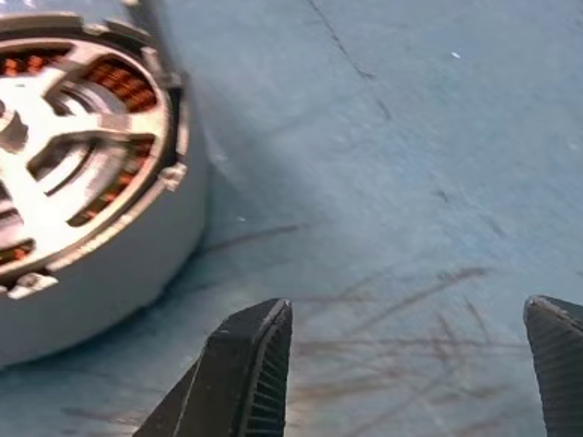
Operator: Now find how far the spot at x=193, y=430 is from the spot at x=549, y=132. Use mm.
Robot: 144
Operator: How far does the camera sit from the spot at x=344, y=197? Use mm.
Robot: 161
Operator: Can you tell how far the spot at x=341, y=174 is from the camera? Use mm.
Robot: 167
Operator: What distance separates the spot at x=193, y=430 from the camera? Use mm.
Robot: 68
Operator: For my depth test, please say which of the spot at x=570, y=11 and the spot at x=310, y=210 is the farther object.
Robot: spot at x=570, y=11
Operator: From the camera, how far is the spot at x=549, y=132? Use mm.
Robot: 171
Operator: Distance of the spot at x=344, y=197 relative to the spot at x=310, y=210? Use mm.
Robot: 10
